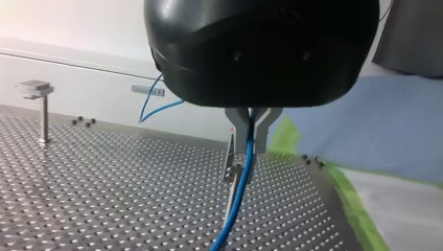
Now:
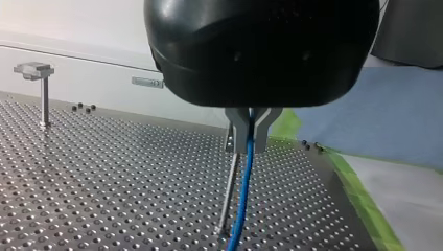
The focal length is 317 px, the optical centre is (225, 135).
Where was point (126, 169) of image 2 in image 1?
[125, 191]
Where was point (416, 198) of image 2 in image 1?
[416, 217]
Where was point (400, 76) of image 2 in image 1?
[402, 86]
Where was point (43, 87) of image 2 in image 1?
[42, 105]
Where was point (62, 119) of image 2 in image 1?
[61, 135]
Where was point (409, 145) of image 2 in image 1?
[410, 158]
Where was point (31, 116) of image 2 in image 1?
[31, 132]
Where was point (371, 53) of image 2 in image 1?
[373, 60]
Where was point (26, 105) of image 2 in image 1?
[26, 119]
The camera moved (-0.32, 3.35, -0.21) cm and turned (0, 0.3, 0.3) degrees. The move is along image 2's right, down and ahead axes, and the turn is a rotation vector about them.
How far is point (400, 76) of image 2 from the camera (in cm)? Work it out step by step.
Match in image 1: (402, 86)
Lens distortion: small
Without the rotation = (402, 86) rotated by (0, -0.3, -0.3) degrees = (400, 85)
Parallax in y = 85 - 76 = 9 px, too small to triangulate
Depth ≈ 113.1 cm
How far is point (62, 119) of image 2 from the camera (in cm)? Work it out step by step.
Match in image 1: (61, 135)
Lens distortion: small
Without the rotation = (61, 135) rotated by (0, -0.3, -0.3) degrees = (59, 136)
Parallax in y = 136 - 119 = 17 px
Pixels from centre = 136 - 135 = 1 px
Depth = (focal length * move down - pixels from centre * move ahead) / parallax = (317 * 3.35 - 1 * (-0.21)) / 17 = (1061.95 - (-0.21)) / 17 = 1062.16 / 17 = 62.5 cm
